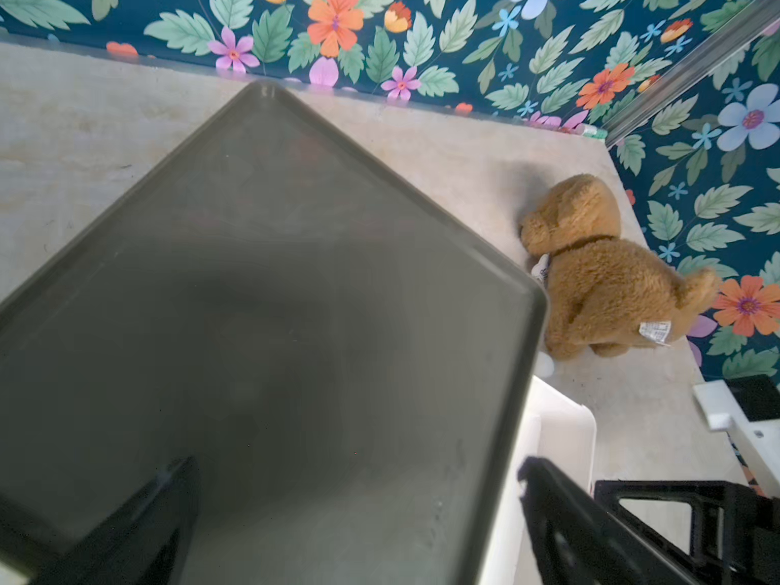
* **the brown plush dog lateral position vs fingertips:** right: 28.3 centimeters
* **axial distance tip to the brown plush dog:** 27.9 centimeters
